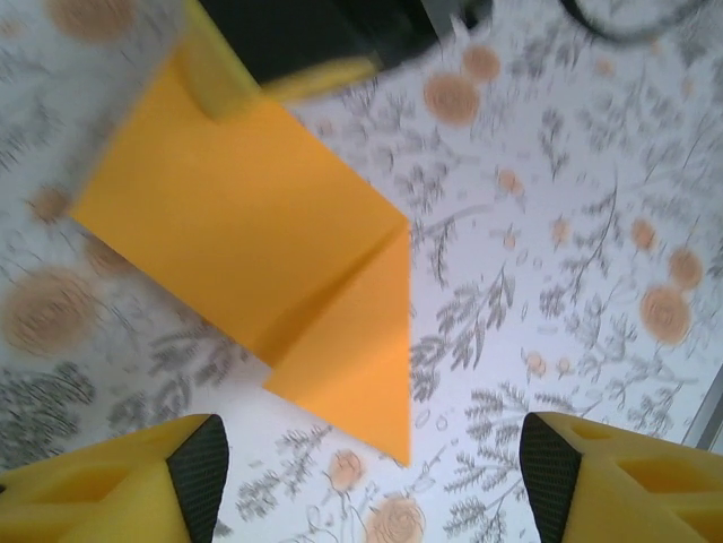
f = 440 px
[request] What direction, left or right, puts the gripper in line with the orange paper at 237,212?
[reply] Pretty sure it's left.
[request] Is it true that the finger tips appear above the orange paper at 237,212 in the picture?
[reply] No.
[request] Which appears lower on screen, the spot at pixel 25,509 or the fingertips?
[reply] The spot at pixel 25,509 is lower in the photo.
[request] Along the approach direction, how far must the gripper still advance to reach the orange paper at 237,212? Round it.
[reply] Looks like 10 cm.
